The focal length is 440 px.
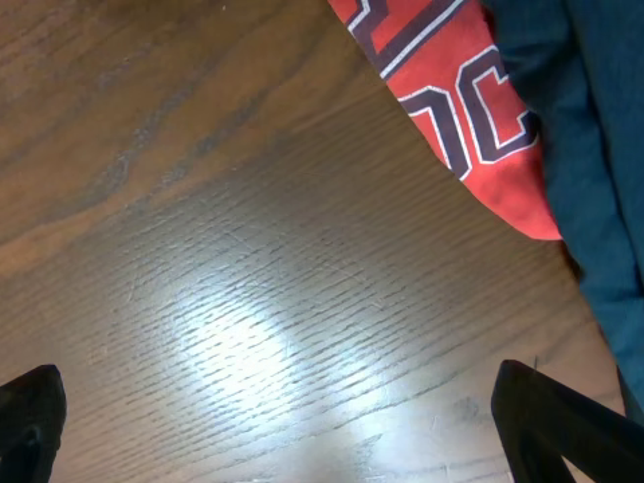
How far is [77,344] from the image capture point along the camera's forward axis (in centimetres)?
22.1

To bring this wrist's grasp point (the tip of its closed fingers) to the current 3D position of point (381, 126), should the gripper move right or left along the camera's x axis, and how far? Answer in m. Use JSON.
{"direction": "right", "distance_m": 0.038}

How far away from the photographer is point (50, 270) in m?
0.21

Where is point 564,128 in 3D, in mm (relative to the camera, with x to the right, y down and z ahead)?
(95, -45, 183)

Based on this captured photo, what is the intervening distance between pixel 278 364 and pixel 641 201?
18.3 cm

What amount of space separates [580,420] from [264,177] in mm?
161

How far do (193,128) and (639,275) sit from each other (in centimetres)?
21.6

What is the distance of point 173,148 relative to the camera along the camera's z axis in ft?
0.64

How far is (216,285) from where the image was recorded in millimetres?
220

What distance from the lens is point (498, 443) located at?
275mm

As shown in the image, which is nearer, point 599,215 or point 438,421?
point 599,215

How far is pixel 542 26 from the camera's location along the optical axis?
0.17 metres

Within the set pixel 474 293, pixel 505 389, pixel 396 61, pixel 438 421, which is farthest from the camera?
pixel 438 421

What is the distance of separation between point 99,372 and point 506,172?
231 mm

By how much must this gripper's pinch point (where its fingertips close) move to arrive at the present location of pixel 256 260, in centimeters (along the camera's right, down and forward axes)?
(-2.3, -2.5, 12.4)

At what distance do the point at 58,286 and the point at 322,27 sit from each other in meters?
0.18

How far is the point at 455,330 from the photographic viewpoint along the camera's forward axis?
0.24m

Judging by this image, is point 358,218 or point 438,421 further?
point 438,421

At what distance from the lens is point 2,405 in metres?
0.07

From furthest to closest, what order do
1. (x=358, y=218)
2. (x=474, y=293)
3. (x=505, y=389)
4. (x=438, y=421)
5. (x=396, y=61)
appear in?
(x=438, y=421), (x=474, y=293), (x=358, y=218), (x=396, y=61), (x=505, y=389)

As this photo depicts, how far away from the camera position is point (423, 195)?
0.716 ft

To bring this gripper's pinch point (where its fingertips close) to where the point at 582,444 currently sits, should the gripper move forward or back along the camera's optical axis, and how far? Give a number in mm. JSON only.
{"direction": "back", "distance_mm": 25}

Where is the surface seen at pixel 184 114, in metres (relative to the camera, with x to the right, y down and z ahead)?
(-0.063, -0.058, 0.192)

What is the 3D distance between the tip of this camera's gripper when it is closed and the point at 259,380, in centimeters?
15.5

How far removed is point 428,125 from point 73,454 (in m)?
0.27

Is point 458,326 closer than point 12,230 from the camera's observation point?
No

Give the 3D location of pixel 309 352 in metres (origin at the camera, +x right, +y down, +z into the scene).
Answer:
(-0.008, 0.061, 0.239)
